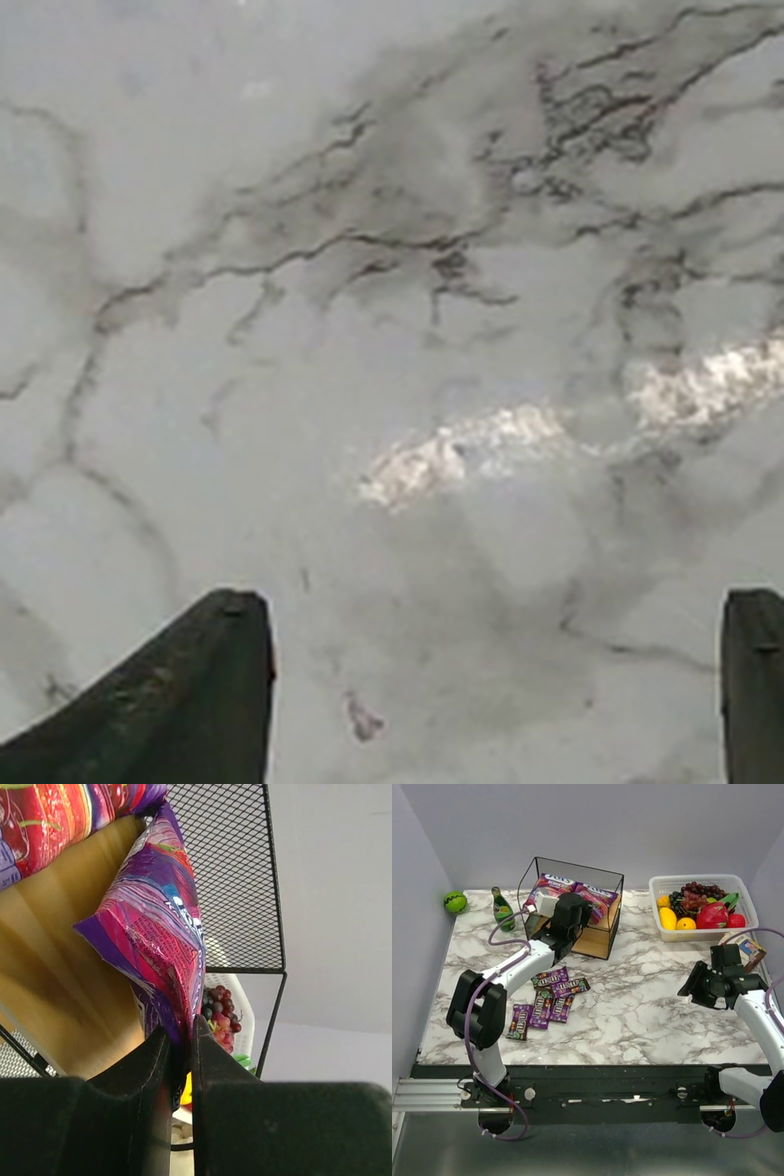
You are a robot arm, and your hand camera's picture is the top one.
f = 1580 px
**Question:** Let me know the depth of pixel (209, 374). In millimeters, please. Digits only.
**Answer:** 282

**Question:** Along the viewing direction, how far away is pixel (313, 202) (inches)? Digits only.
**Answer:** 10.2

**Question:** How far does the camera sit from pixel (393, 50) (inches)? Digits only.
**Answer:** 9.5

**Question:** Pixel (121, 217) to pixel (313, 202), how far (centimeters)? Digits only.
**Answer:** 3.8

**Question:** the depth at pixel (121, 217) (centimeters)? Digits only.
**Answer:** 27.7

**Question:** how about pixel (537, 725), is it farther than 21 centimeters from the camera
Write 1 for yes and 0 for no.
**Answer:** 1

